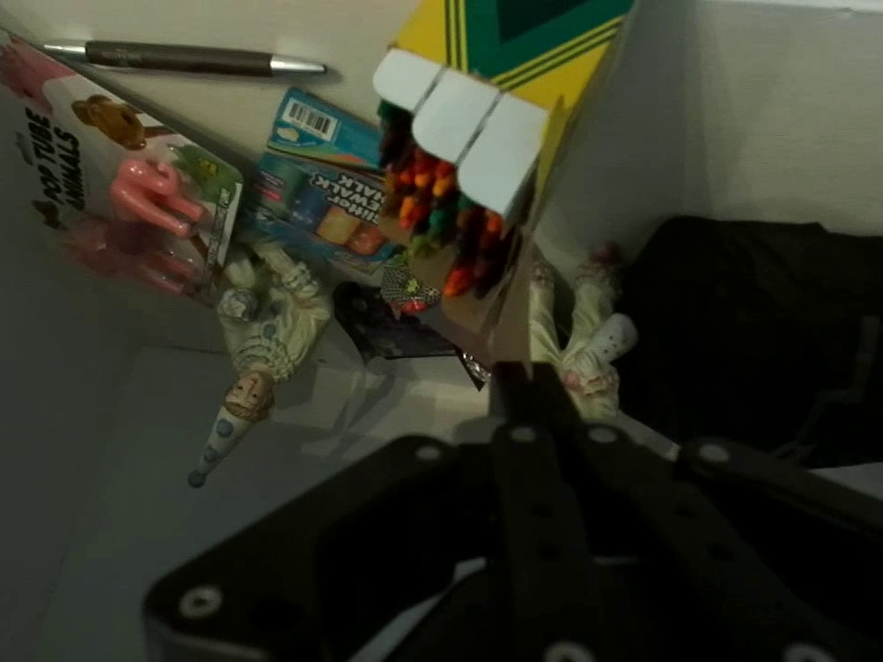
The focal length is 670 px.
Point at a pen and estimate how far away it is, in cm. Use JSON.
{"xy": [112, 53], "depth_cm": 31.6}
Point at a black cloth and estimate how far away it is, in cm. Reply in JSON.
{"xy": [803, 357], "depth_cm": 34.1}
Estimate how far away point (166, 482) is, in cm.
61.2
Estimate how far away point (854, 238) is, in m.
0.35
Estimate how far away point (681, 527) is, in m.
0.09
